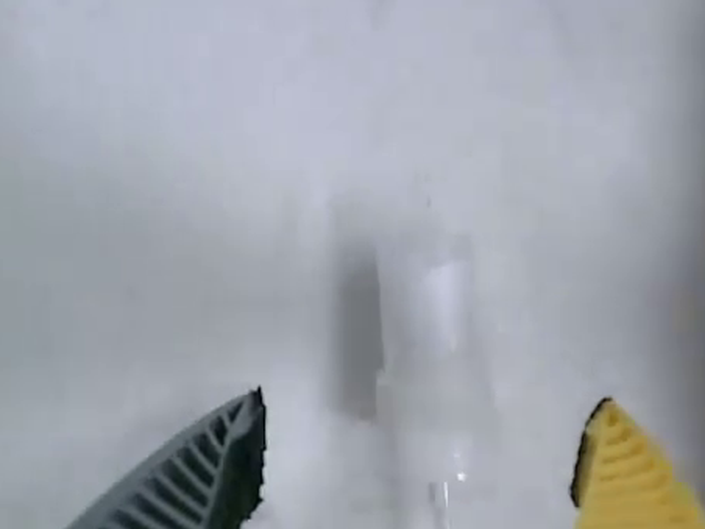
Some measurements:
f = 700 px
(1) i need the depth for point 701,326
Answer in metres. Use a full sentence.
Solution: Looking through the camera, point 701,326 is about 0.141 m away.
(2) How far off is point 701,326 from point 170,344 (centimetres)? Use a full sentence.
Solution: As the crow flies, point 170,344 to point 701,326 is 10.5 cm.
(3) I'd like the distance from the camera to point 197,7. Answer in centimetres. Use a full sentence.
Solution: The camera sees point 197,7 at a depth of 13.3 cm.
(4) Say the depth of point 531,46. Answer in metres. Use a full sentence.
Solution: From the lens, point 531,46 is about 0.135 m away.
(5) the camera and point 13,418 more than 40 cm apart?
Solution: no
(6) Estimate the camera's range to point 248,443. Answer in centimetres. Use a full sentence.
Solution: From the viewpoint of this photo, point 248,443 is 11.3 cm away.
